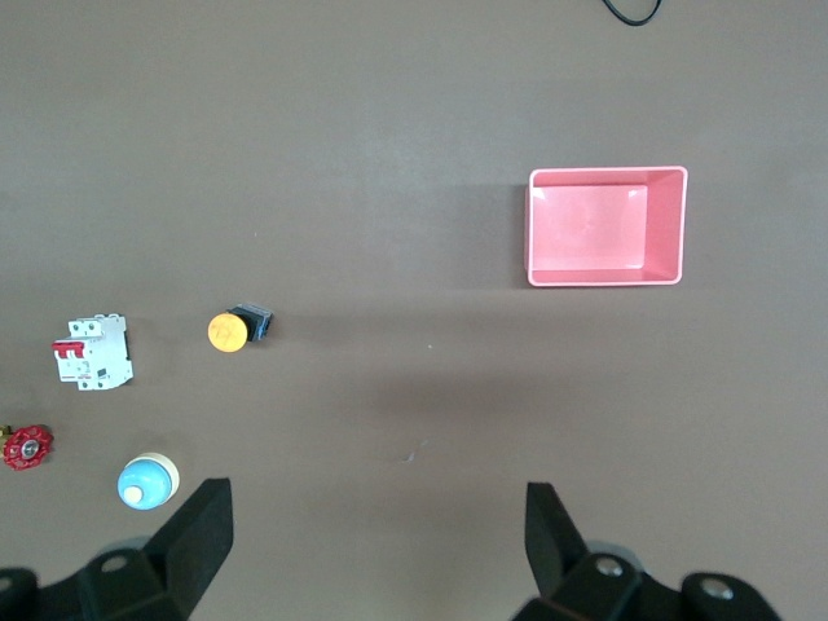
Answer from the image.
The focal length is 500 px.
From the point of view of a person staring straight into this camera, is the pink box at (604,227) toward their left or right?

Left

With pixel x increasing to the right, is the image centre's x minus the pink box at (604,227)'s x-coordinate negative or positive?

Negative

